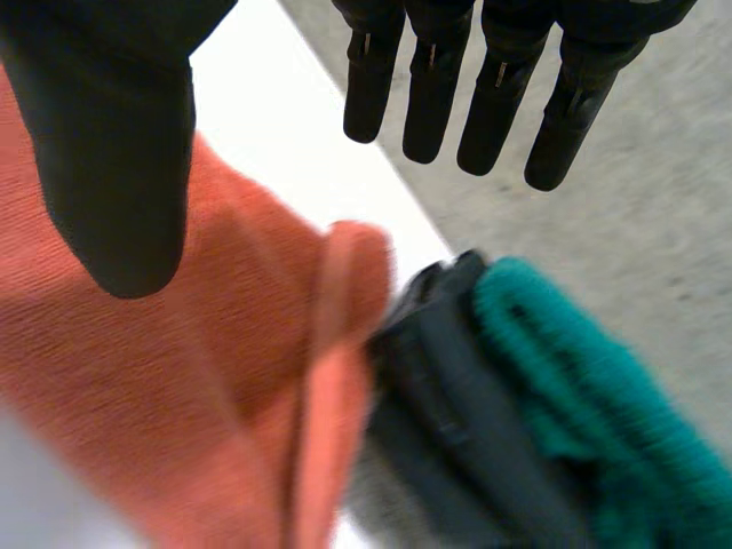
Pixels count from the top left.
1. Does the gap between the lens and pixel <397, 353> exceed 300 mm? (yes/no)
no
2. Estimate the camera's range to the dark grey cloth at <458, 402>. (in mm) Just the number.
186
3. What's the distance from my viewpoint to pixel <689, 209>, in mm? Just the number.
513
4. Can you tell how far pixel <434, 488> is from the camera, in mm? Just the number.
198
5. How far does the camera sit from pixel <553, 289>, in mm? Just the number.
197
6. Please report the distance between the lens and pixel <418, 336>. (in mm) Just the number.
189
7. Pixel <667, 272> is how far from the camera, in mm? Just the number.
537
